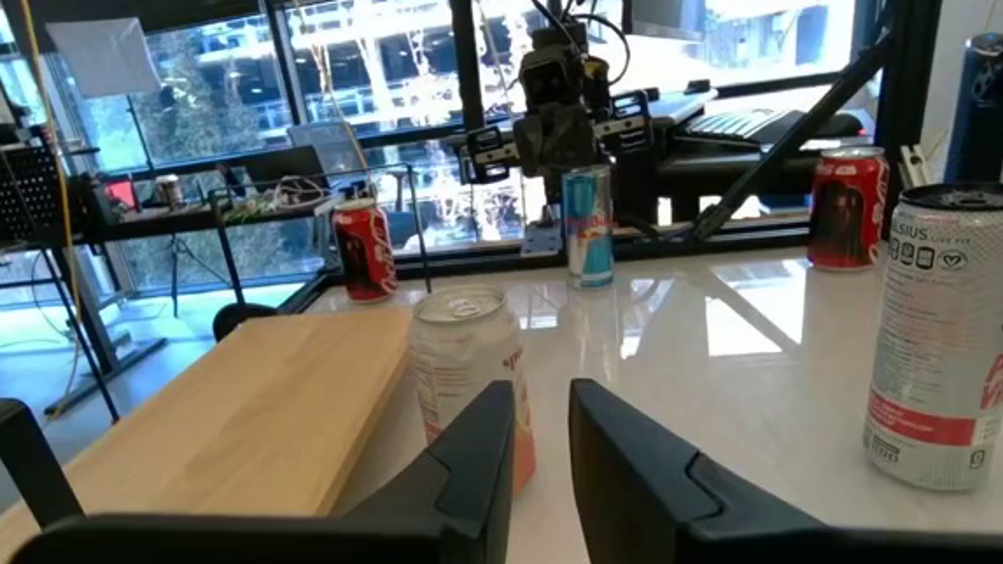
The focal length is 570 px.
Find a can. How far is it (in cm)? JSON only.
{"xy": [953, 300], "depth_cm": 26.2}
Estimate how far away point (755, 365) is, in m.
0.45
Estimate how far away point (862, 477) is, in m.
0.32
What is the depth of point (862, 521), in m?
0.29
